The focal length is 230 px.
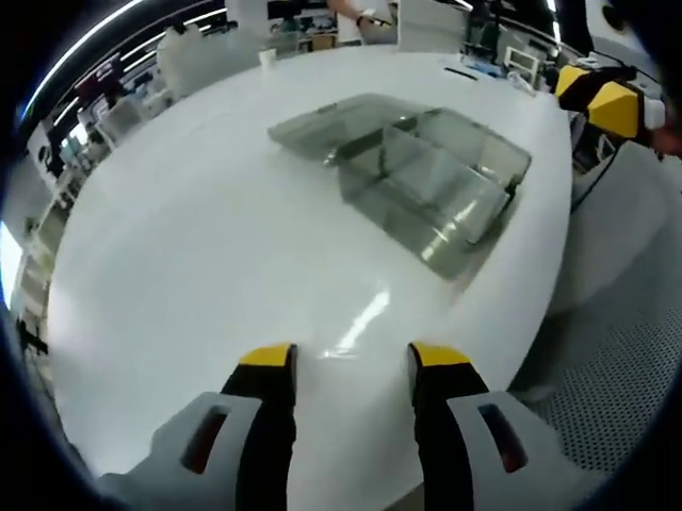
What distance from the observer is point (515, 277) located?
14.6 cm

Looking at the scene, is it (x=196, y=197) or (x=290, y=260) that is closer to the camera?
(x=290, y=260)

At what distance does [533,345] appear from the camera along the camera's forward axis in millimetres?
114

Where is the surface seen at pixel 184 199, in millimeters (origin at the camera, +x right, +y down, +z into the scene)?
(-197, -57, 213)

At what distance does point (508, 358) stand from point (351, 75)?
61.8cm

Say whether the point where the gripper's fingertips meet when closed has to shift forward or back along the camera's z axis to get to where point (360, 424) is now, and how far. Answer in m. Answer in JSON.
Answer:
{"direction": "back", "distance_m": 0.023}

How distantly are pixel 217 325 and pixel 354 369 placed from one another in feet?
0.327

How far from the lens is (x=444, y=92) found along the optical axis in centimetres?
37.7

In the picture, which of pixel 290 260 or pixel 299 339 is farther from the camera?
pixel 290 260

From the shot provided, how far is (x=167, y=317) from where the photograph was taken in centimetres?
13.6

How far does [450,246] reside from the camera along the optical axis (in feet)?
0.391

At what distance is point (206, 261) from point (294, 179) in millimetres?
115

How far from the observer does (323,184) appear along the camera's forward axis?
0.207 m

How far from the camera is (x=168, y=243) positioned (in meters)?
0.179

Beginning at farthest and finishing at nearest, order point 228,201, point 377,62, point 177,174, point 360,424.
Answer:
1. point 377,62
2. point 177,174
3. point 228,201
4. point 360,424

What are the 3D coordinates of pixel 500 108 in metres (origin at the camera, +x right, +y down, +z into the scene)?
(0.339, -0.315, 0.356)

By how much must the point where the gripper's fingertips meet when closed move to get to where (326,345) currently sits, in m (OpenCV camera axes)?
(-0.012, 0.009, 0.005)

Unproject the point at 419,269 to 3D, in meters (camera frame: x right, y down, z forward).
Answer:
(0.048, 0.016, 0.154)

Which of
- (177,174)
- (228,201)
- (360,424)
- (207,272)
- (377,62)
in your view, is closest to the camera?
(360,424)

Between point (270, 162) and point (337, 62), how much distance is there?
2.072ft

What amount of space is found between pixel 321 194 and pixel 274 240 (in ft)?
0.198

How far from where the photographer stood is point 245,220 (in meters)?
0.187

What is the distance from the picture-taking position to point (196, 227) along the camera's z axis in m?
0.188

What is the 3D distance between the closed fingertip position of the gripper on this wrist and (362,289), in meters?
0.035

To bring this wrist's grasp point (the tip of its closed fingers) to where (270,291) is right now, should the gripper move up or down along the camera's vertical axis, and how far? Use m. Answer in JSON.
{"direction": "up", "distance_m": 0.020}

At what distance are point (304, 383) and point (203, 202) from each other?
207 mm

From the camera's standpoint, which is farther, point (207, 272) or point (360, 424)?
point (207, 272)
